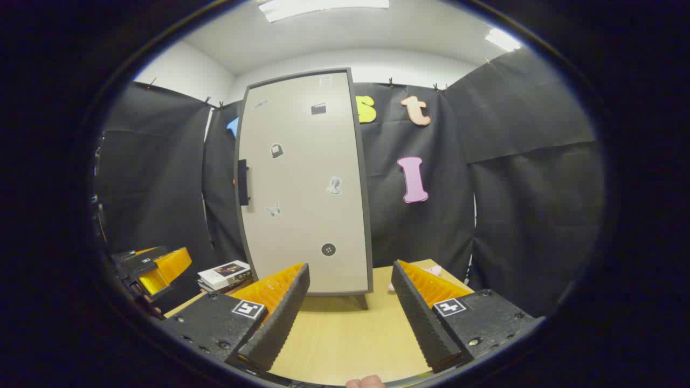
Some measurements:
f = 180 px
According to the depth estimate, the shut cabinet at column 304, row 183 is 45 centimeters from the camera.
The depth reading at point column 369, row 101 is 99 centimeters.
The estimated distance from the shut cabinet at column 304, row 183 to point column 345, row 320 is 49 centimeters.
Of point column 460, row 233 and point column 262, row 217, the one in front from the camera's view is point column 262, row 217.
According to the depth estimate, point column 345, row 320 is 41 centimeters from the camera.
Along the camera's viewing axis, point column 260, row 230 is 46 centimeters out.
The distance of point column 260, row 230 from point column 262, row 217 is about 5 centimeters.
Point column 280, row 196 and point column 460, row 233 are 108 centimeters apart.
